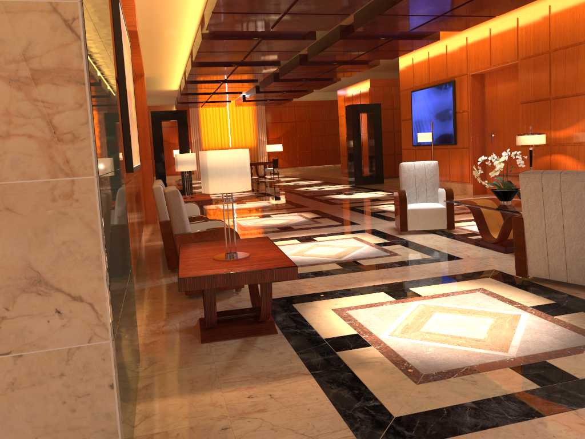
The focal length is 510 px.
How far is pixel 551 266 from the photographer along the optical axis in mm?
4166

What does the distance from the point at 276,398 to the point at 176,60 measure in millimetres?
14706

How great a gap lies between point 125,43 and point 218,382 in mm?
3329

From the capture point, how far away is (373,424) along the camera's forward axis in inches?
89.7

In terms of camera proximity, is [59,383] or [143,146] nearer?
[59,383]

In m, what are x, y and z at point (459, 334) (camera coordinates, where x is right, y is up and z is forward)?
(1.08, -0.87, 3.28)

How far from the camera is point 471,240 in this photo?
6248mm

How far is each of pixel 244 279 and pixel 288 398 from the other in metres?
0.77

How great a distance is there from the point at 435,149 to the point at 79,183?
38.2 ft

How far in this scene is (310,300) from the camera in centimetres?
418

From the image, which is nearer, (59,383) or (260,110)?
(59,383)

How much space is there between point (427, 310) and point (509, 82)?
26.2 feet

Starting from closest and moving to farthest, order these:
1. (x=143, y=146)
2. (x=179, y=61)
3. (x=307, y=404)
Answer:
(x=307, y=404), (x=143, y=146), (x=179, y=61)

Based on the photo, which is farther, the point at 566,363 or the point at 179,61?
the point at 179,61

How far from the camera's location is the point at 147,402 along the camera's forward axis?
260 cm

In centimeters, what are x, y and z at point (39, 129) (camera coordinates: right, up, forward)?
(-86, 24, 172)

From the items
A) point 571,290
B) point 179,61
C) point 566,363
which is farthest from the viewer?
point 179,61

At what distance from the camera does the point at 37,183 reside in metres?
1.73

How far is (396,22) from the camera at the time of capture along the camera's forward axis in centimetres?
859

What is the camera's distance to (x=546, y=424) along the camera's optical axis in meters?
2.20

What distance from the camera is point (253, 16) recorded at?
7.71 meters

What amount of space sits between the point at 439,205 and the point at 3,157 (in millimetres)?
6031

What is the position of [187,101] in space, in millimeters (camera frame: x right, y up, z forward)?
(-4050, 3755, 19450)
